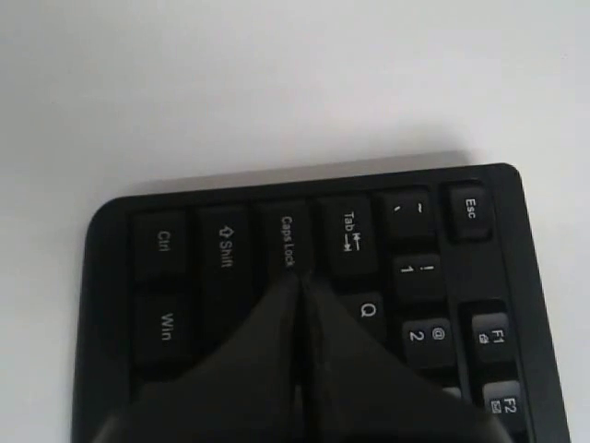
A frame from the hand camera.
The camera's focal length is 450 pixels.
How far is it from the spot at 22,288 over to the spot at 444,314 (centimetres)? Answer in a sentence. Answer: From the spot at 22,288 to the spot at 444,314 it is 13.2 centimetres.
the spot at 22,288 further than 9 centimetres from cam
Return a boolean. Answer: True
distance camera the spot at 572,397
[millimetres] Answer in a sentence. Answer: Measured from the camera, the spot at 572,397 is 150 millimetres away.
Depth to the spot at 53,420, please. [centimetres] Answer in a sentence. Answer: The spot at 53,420 has a depth from the camera of 14.0 centimetres.
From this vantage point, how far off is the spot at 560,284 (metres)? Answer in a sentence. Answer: The estimated depth of the spot at 560,284 from the camera is 0.157 metres.
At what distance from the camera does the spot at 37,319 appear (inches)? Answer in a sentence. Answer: The spot at 37,319 lies at roughly 5.7 inches from the camera.
